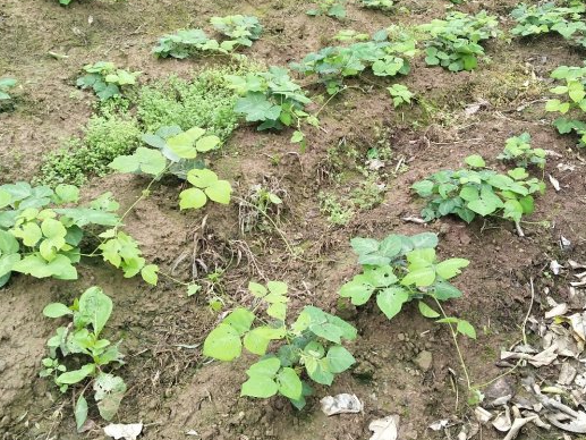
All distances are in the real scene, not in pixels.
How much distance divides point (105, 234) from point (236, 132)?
131 centimetres

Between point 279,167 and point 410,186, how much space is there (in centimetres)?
86

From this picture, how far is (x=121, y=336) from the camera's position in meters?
2.63

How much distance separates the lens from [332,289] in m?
2.79

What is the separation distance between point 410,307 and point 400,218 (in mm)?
695

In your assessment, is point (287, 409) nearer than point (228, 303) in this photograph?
Yes

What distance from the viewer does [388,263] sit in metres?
2.51

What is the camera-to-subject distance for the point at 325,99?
13.5 feet

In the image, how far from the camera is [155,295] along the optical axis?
280 cm

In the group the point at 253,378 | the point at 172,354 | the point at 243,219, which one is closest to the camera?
the point at 253,378

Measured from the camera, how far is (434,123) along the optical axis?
13.2 ft

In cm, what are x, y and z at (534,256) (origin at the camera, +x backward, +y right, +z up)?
(-285, 133, -20)

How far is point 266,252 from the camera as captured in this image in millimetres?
3140

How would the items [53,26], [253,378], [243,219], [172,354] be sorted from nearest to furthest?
[253,378], [172,354], [243,219], [53,26]

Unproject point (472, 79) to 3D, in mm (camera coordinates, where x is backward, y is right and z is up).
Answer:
(-4444, 1547, 1208)

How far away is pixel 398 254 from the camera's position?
101 inches

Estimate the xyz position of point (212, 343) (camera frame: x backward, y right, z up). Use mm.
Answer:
(-2155, -309, -480)

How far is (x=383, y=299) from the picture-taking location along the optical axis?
2374 mm

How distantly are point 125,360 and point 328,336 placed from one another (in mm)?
997

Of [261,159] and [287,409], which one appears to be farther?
[261,159]

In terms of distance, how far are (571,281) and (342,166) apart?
1.65m

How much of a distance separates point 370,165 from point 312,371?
75.9 inches

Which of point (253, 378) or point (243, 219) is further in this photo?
point (243, 219)
